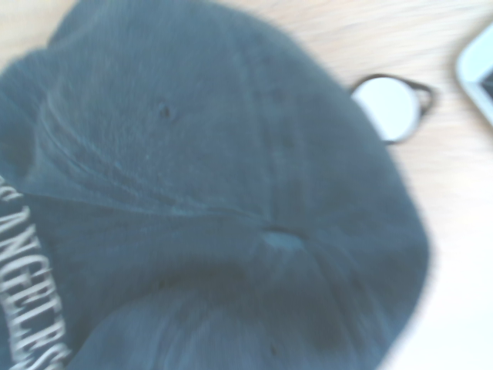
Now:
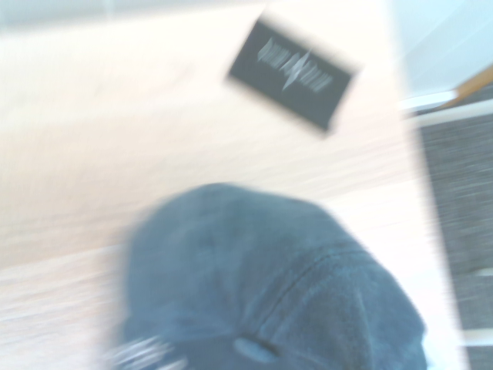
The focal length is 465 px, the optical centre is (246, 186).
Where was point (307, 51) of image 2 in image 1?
out of view
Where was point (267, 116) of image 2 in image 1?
out of view
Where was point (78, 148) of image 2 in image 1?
out of view
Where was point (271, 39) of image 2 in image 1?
out of view
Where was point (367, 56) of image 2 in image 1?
out of view
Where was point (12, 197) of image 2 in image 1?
out of view
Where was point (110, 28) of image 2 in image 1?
out of view
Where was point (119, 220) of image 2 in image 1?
out of view
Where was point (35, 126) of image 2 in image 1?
out of view
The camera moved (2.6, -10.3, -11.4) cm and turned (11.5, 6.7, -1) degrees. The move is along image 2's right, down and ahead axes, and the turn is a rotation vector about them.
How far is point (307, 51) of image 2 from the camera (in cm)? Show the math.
In image 1: out of view, so can't triangulate
Estimated depth ≈ 41.2 cm
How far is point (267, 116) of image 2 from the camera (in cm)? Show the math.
In image 1: out of view, so can't triangulate
Estimated depth ≈ 40.1 cm
